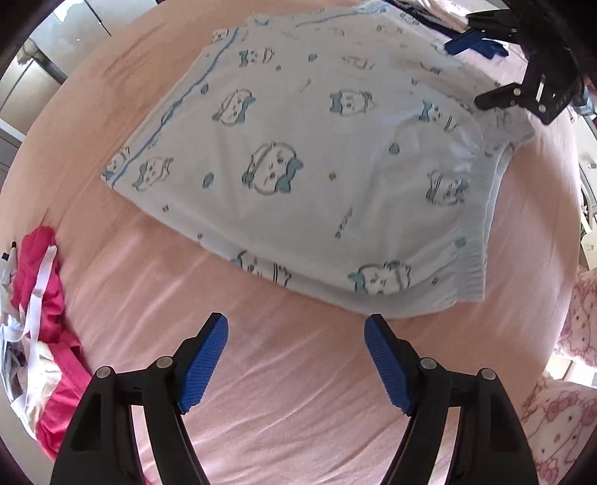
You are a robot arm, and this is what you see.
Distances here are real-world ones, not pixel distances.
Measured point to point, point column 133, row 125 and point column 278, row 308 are 26.1 cm apart.
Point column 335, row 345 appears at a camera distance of 16.5 cm.
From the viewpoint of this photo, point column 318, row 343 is 16.6 cm away.
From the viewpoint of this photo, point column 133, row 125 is 18.9 cm away.
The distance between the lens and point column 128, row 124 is 18.9 cm.
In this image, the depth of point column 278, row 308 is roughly 17.0 cm.
